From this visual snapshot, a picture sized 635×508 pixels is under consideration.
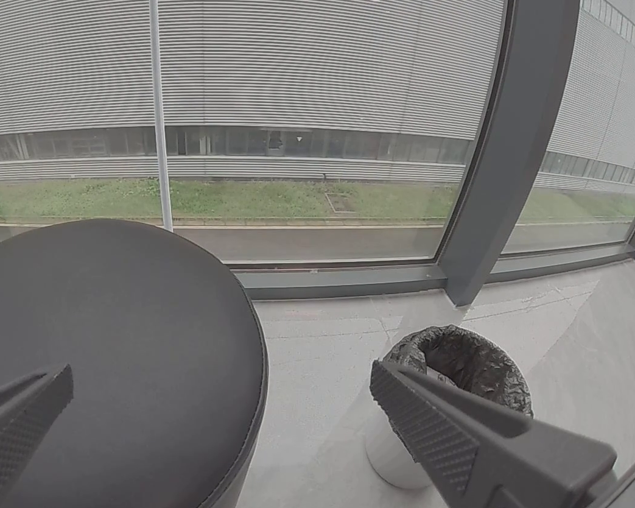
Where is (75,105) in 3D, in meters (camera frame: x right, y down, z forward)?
(-0.485, -0.304, 0.478)

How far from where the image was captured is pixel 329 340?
79.1cm

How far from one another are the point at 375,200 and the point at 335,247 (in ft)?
0.561

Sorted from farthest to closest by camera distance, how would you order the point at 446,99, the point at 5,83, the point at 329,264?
1. the point at 329,264
2. the point at 446,99
3. the point at 5,83

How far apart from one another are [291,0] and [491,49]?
508 millimetres

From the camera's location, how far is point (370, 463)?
22.76 inches

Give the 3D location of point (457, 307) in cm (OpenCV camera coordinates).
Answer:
(42.2, 16.2, 96.5)

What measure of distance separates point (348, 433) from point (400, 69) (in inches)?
29.97

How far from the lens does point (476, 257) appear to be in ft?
2.861

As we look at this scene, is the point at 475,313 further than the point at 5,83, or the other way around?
the point at 475,313

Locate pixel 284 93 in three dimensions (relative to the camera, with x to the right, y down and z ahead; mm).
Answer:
(-56, -332, 613)

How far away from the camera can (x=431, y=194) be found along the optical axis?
89.0 centimetres

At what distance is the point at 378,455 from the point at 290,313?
15.63 inches

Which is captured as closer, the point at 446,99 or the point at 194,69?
the point at 194,69

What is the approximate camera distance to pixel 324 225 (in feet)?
2.820

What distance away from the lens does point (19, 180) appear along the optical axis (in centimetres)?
52.6

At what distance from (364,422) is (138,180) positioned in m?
0.721

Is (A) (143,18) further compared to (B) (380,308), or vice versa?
(B) (380,308)

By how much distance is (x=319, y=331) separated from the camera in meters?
0.805

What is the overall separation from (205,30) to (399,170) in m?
0.567

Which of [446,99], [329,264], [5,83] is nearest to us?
[5,83]

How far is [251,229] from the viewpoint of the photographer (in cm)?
80.8

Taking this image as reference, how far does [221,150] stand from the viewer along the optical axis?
2.145 ft
